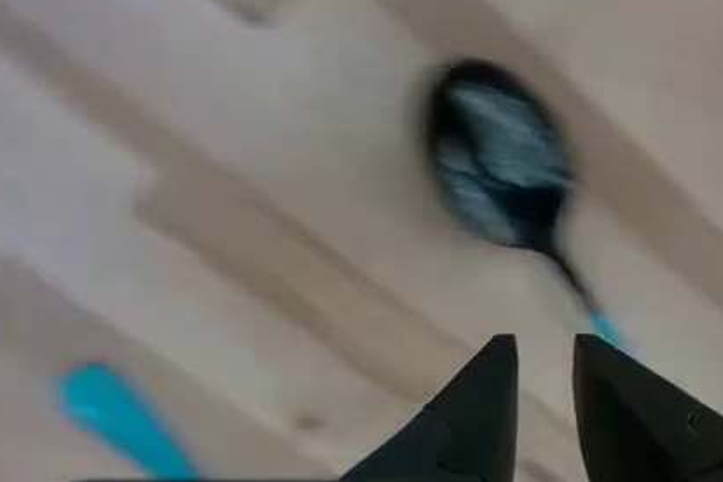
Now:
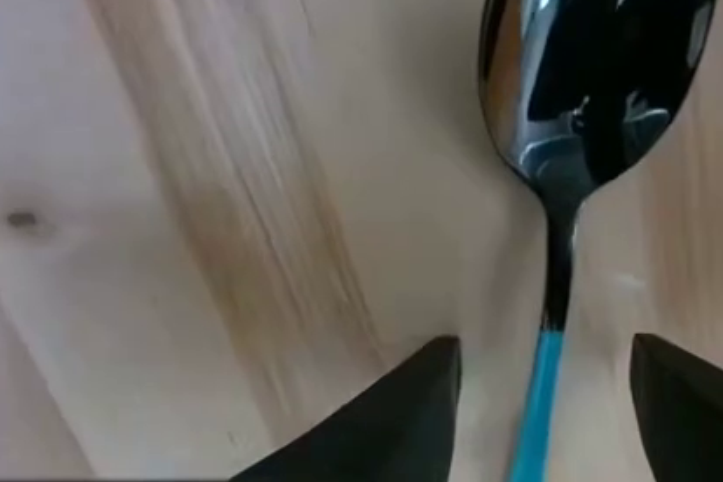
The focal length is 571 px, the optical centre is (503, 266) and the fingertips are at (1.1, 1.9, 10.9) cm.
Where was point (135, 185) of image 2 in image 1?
[347, 379]
